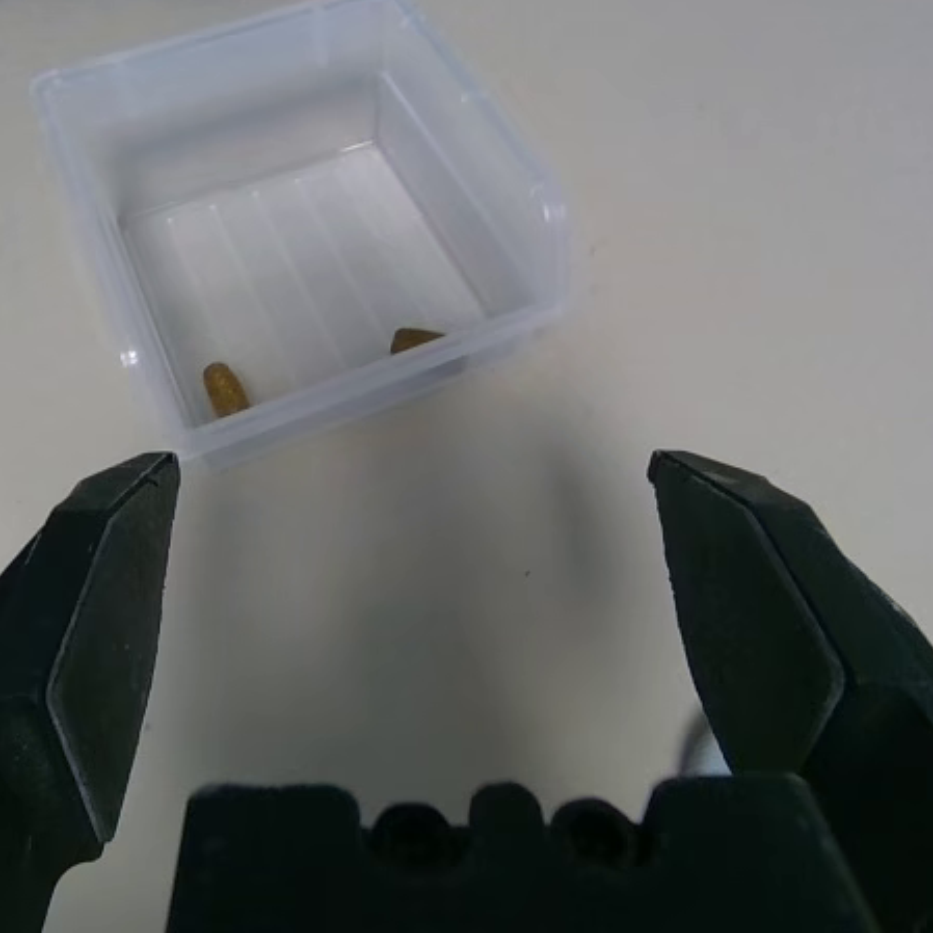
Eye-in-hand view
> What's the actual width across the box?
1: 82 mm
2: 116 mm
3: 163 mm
2: 116 mm
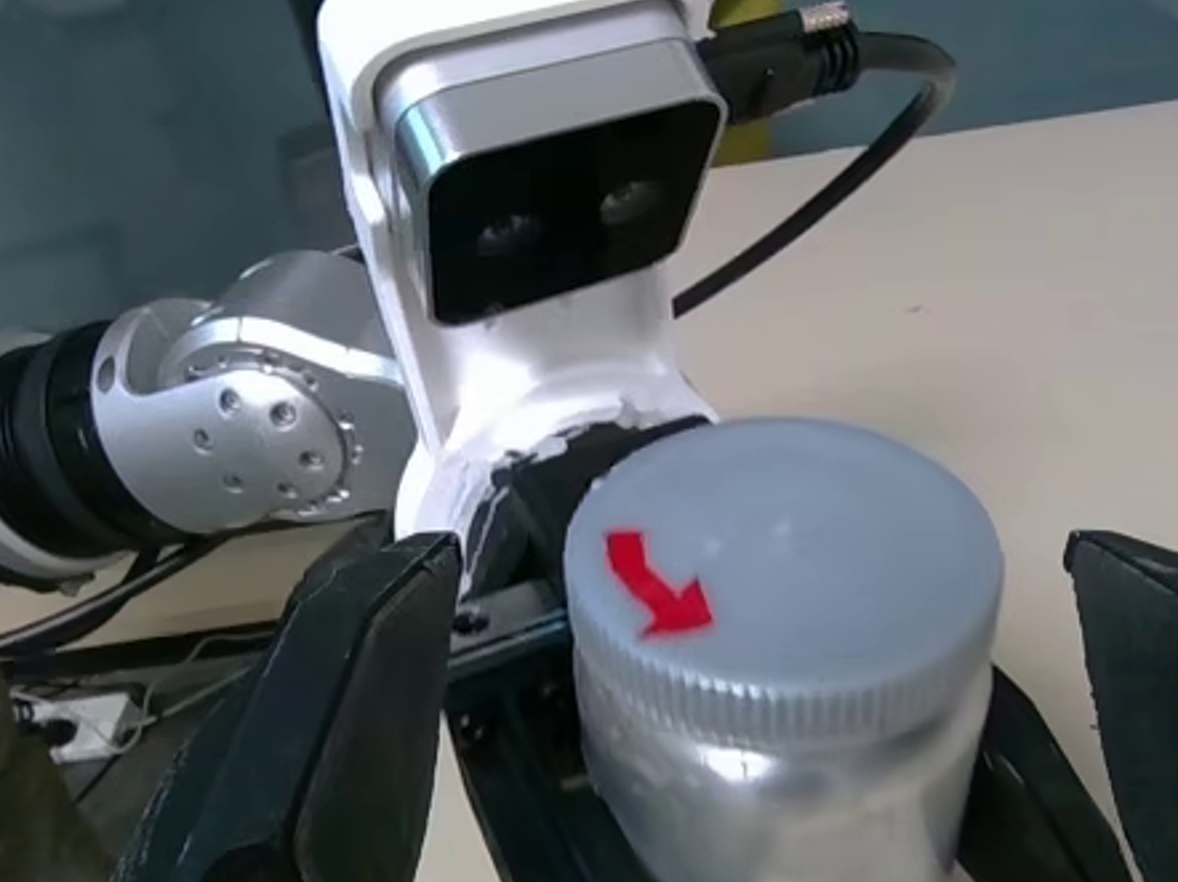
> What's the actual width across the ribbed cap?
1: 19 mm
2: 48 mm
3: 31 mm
2: 48 mm
